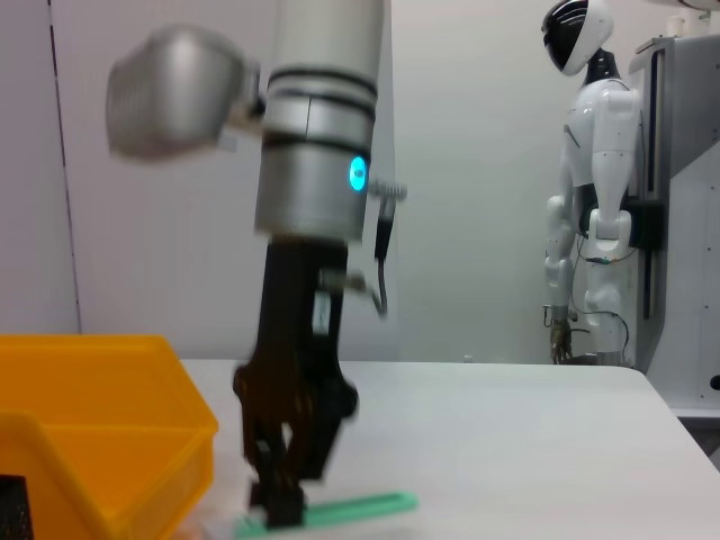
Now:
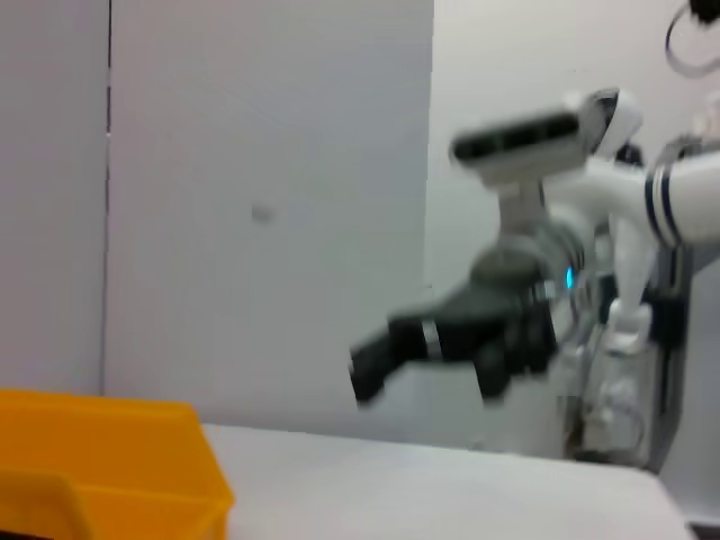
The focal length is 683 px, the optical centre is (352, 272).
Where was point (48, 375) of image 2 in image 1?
[21, 324]
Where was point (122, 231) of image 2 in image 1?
[81, 171]
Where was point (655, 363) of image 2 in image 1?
[637, 270]
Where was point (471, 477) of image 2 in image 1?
[460, 388]
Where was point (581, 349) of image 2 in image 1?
[563, 261]
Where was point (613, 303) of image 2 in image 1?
[593, 212]
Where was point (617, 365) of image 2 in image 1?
[599, 272]
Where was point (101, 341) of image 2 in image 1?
[74, 287]
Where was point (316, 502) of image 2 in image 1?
hidden
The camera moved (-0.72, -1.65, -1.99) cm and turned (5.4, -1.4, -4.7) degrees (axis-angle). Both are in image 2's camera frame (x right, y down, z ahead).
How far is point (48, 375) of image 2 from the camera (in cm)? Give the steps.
Same point in image 1: (21, 324)
Lens distortion: small
Without the rotation = (21, 324) rotated by (-5.4, 1.4, 4.7) degrees = (33, 362)
Parallax in x = 33 - 48 = -15 px
Pixels from centre = 33 - 352 = -319 px
Depth = (focal length × move right - pixels from centre × move ahead) / parallax = (683 × (-0.72) - (-319) × (-1.99)) / (-15) = (-491.76 - 634.81) / (-15) = -1126.57 / (-15) = 75.1 cm
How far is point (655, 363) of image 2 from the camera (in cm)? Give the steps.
Same point in image 1: (637, 270)
Lens distortion: small
Without the rotation = (637, 270) rotated by (-5.4, 1.4, 4.7) degrees = (655, 359)
Parallax in y = 359 - 363 = -4 px, too small to triangulate
Estimated depth ≈ 185.6 cm
